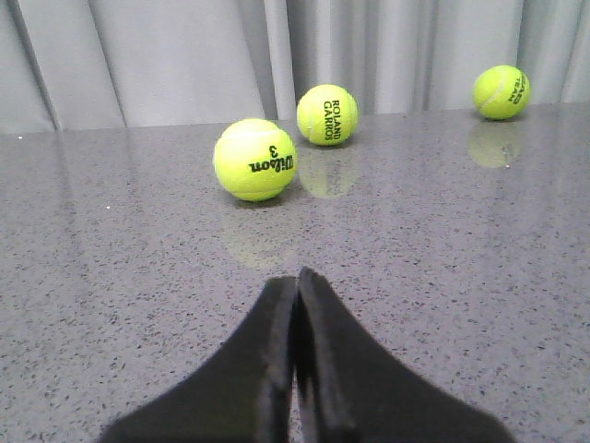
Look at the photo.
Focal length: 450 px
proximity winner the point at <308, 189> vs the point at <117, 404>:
the point at <117, 404>
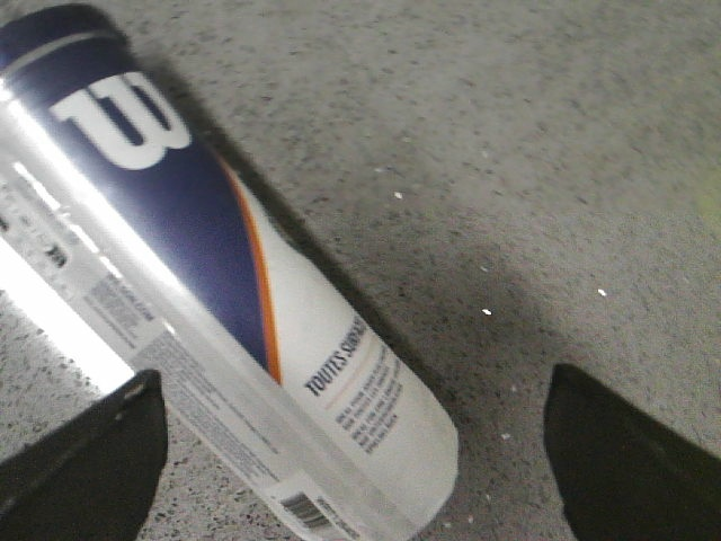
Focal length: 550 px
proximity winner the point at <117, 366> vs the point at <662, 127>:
the point at <117, 366>
